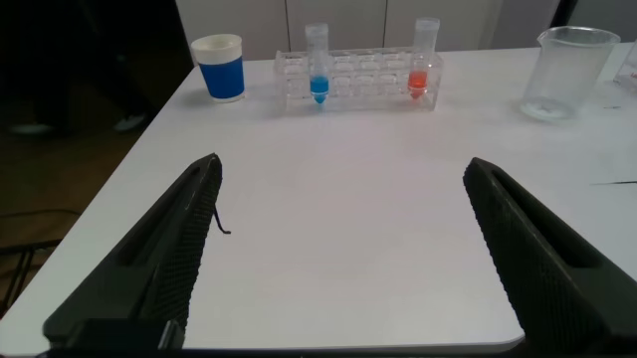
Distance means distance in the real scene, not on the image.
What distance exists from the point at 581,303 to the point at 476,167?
0.054 m

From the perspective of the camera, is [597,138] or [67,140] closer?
[597,138]

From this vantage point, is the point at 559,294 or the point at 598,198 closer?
the point at 559,294

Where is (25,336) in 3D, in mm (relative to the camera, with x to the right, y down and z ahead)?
(-229, 127, 255)

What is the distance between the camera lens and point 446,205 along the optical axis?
33.7 cm

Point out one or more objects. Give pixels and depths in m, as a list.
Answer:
- blue tube (318, 65): 0.467 m

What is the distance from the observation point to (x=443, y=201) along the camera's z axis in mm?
341

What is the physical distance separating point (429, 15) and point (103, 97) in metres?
2.362

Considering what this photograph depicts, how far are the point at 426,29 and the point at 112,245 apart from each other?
0.458 meters

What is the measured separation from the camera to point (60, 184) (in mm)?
1654

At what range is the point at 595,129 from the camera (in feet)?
1.398

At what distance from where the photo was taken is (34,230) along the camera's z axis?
4.633 feet

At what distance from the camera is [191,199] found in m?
0.091

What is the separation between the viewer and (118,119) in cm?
214.5

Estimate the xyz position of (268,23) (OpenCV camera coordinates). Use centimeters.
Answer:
(-17.6, -61.7, 127.8)

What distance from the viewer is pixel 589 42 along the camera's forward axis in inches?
16.37

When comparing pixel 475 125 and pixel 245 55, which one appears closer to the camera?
pixel 475 125

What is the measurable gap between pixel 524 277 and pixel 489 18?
47.68 inches
